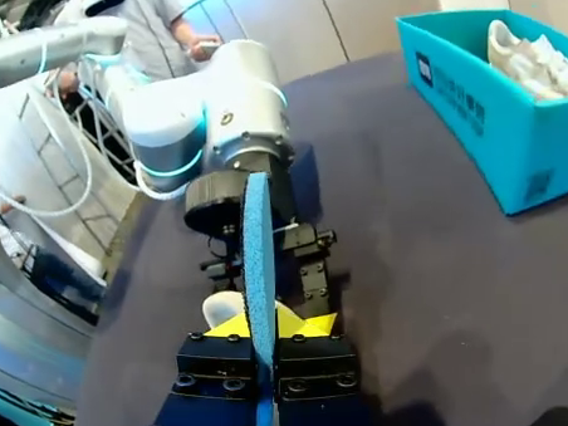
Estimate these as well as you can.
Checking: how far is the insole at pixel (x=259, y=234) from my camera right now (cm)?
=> 9.3
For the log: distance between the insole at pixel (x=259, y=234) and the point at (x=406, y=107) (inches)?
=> 17.3
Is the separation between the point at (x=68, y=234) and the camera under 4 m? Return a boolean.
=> True
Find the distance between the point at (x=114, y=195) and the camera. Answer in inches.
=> 89.3
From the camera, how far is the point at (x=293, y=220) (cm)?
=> 23.5
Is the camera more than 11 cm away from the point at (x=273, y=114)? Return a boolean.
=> True
